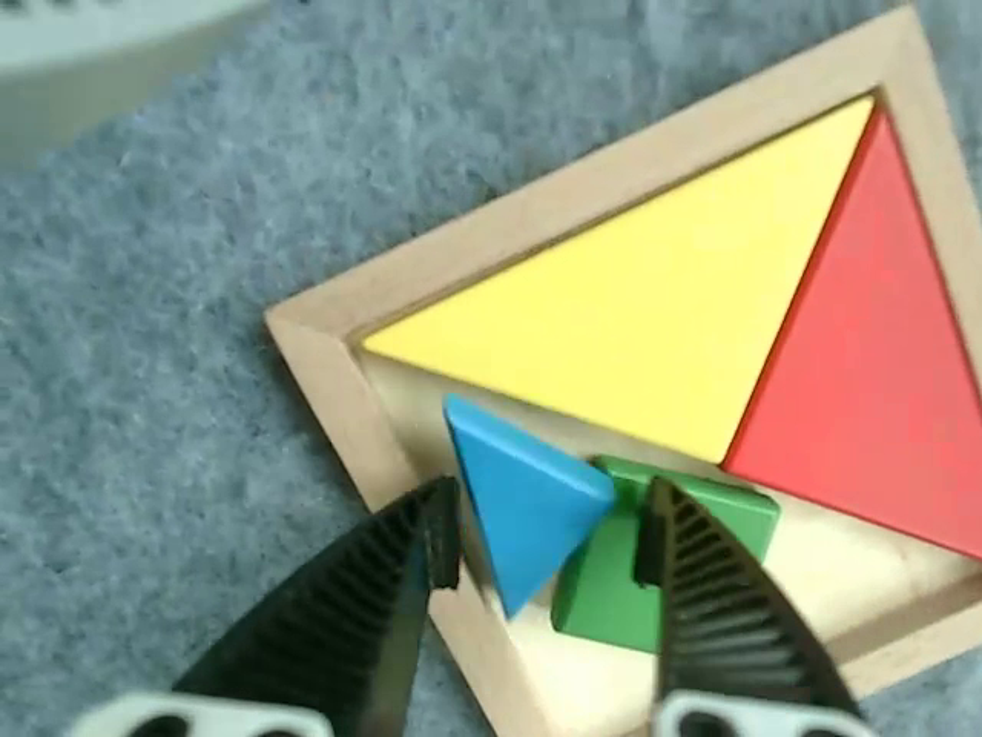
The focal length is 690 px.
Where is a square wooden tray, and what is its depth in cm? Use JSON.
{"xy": [330, 386], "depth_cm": 12.3}
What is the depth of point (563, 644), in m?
0.14
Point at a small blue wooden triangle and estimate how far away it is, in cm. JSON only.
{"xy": [522, 492], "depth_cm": 11.8}
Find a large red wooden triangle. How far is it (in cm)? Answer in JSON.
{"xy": [875, 353], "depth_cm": 12.5}
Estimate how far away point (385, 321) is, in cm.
12.2
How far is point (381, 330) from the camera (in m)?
0.12
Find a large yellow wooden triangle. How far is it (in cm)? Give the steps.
Location: (645, 307)
Edge pixels: (614, 216), (725, 451)
Apparent size = √((725 - 614)² + (451 - 216)²) = 260 px
Actual size ≈ 4.7 cm
Distance = focal length · actual size / apparent size = 690 · 4.7 / 260 = 12.5 cm
